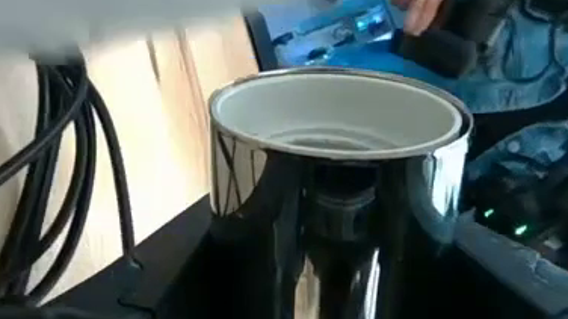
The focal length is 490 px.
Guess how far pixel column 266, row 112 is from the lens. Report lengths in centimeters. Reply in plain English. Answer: Around 7.7cm.
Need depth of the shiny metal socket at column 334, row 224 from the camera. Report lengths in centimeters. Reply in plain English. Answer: The depth is 6.8cm.
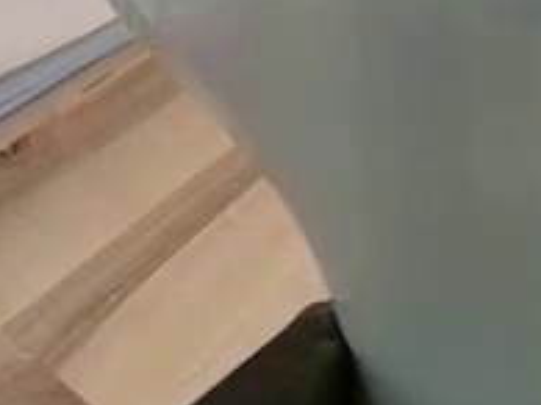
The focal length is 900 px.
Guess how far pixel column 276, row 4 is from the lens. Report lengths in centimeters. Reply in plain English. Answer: Around 7.0cm.
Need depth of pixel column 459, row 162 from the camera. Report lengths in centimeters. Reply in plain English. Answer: The depth is 7.1cm.
